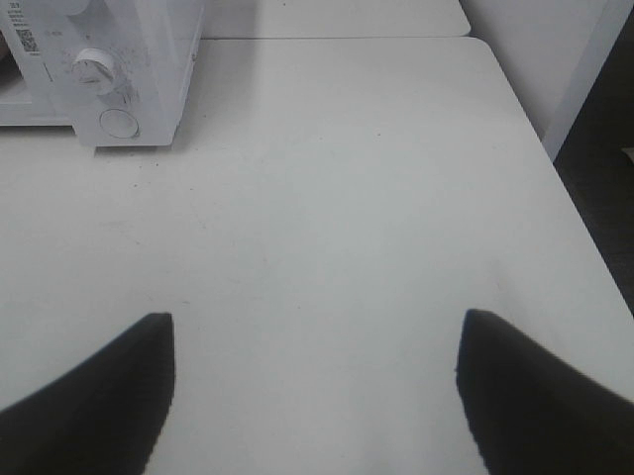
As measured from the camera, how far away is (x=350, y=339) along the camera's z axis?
39.0cm

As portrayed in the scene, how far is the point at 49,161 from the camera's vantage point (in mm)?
523

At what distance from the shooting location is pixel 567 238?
0.463m

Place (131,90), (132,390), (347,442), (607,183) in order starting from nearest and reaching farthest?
(132,390)
(347,442)
(131,90)
(607,183)

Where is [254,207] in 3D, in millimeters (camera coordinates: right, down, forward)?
(-62, -11, 483)

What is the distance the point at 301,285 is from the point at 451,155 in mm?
233

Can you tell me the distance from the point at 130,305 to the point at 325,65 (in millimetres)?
401

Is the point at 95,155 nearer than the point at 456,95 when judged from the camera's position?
Yes

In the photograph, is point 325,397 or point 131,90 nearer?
point 325,397

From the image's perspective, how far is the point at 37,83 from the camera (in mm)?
457

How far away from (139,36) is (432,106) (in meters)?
0.338

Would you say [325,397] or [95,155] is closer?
[325,397]

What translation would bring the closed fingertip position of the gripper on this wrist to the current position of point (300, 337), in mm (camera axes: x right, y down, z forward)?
(-13, 64, 270)

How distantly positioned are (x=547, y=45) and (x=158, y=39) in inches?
16.96

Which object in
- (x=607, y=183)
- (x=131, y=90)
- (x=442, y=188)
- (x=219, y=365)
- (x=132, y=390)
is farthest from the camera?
(x=607, y=183)

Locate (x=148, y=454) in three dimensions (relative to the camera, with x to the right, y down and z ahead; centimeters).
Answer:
(-3.5, 4.9, 10.4)

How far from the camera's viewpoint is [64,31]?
0.419 metres

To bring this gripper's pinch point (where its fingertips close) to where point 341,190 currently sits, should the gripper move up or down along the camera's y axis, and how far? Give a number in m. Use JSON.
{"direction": "up", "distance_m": 0.059}

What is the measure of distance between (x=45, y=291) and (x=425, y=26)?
597 mm

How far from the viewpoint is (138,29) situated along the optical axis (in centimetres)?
42.1

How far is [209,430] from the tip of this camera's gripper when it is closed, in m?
0.263

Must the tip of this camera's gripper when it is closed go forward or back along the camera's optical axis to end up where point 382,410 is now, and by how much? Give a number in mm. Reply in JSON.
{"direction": "forward", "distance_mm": 234}

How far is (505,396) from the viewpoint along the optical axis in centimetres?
9.7

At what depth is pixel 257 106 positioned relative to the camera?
593 millimetres

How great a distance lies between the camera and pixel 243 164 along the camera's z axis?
523 millimetres

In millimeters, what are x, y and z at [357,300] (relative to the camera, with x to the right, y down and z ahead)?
(34, 69, 414)

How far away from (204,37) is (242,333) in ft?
1.538
